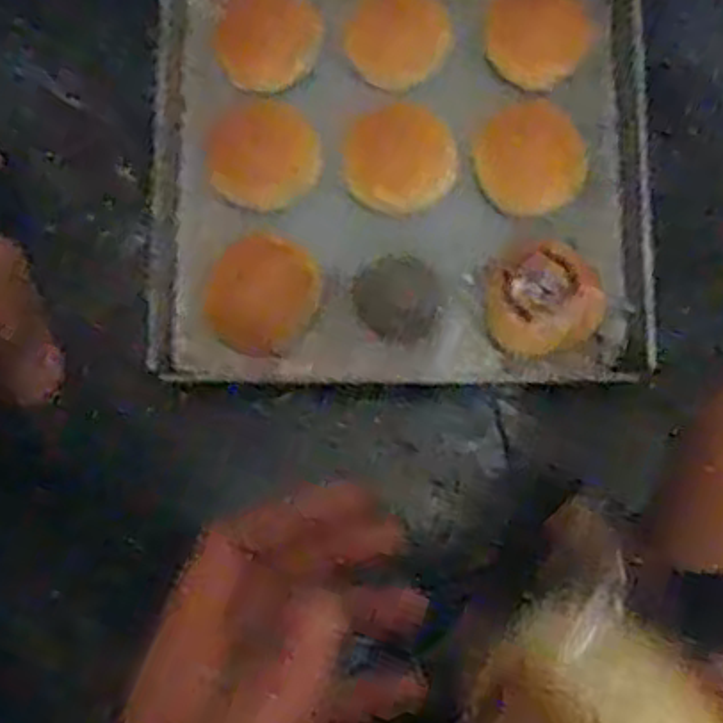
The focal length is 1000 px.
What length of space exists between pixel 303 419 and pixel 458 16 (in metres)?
0.41

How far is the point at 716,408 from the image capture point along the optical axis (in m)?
0.86

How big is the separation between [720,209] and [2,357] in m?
0.62

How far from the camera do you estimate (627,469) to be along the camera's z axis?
2.894 ft

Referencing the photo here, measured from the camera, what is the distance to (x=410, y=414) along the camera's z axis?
2.945 feet

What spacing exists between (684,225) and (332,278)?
31.6cm

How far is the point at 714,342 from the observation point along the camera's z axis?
0.86 meters

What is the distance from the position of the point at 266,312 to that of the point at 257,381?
0.208 feet

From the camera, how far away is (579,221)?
0.91 metres

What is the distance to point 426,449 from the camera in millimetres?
889

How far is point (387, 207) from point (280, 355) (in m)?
0.17

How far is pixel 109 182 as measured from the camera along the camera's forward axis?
0.89 m

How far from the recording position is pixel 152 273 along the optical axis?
0.89 m

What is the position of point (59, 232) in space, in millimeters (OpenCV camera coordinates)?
(-262, -112, 872)

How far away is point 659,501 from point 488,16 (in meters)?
0.47

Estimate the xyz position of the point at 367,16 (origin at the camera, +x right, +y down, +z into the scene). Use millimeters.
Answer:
(6, -325, 939)

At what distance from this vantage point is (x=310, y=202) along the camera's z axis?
3.026ft

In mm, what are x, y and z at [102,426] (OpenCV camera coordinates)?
(-223, 56, 869)
